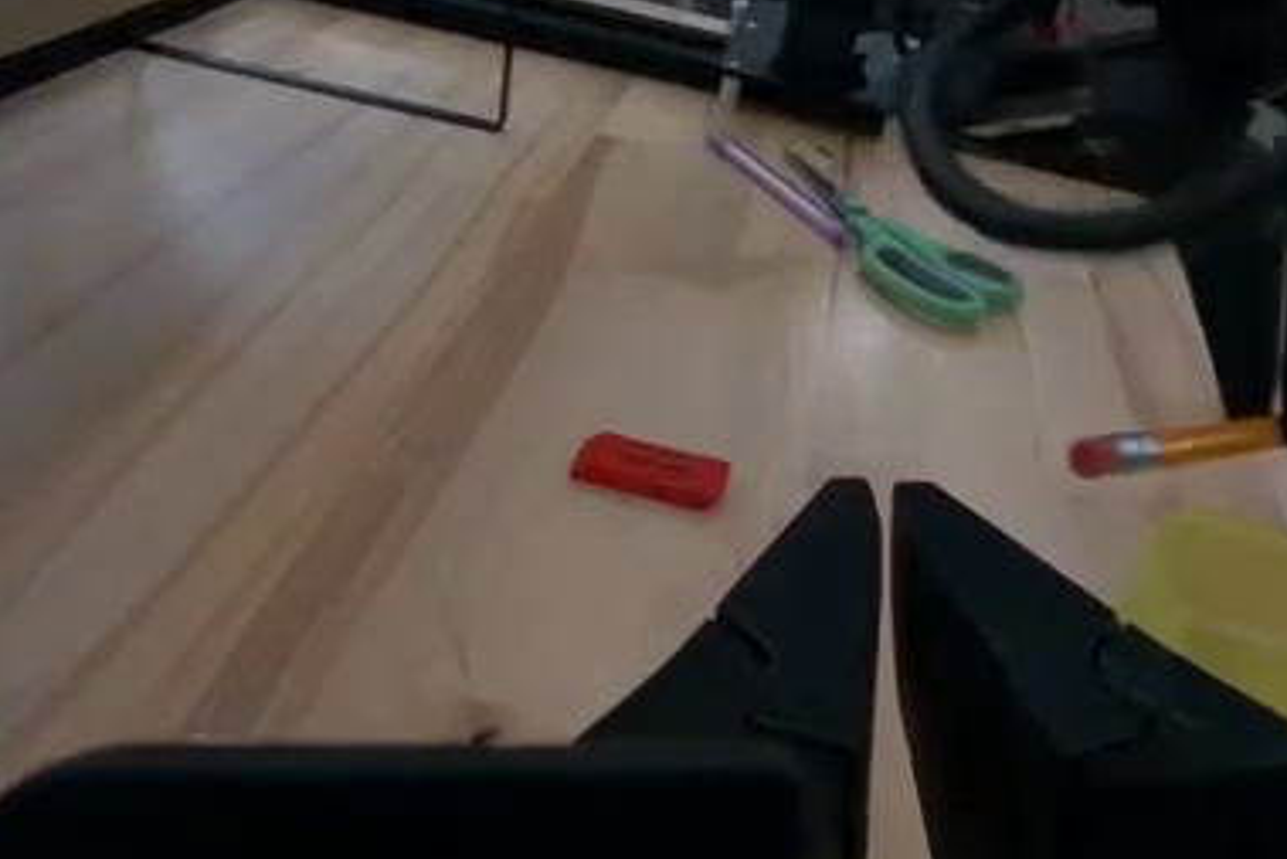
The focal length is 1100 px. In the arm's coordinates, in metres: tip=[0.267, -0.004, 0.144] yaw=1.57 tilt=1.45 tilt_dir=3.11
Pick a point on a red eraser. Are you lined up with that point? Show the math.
Red eraser: at (623, 463)
Going straight down, the gripper lands: below the picture
Error right in the picture ≈ -0.036 m
Error up in the picture ≈ 0.226 m
Picture right, in the arm's axes = (cos(yaw), sin(yaw)) = (cos(1.57), sin(1.57)) = (0.001, 1.000)
Picture up, in the arm's axes = (-sin(yaw), cos(yaw)) = (-1.000, 0.001)
Move = error right · picture right + error up · picture up = -0.036 · (0.001, 1.000) + 0.226 · (-1.000, 0.001) = (-0.226, -0.036) m
Target = tip + move = (0.267, -0.004) + (-0.226, -0.036) = (0.041, -0.040) m
Length of the move = √((-0.226)² + (-0.036)²) = 0.229 m
Lined up (within 0.02 m)? 0.229 ≥ 0.02, so no
